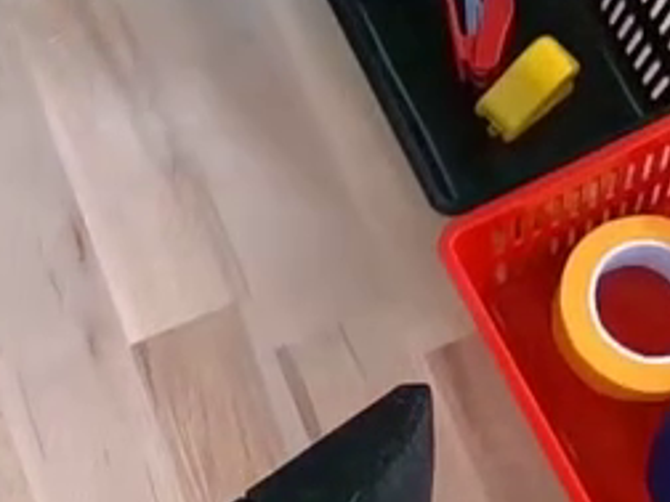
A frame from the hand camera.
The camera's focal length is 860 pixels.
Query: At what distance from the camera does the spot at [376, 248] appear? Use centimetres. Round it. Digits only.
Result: 32
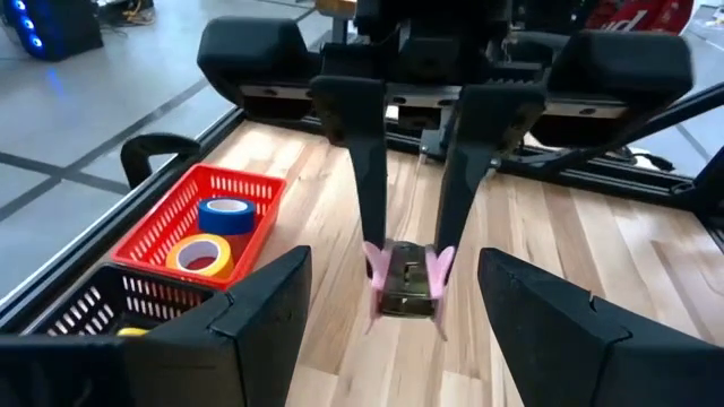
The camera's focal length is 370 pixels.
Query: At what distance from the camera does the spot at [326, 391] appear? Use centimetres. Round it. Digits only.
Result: 31
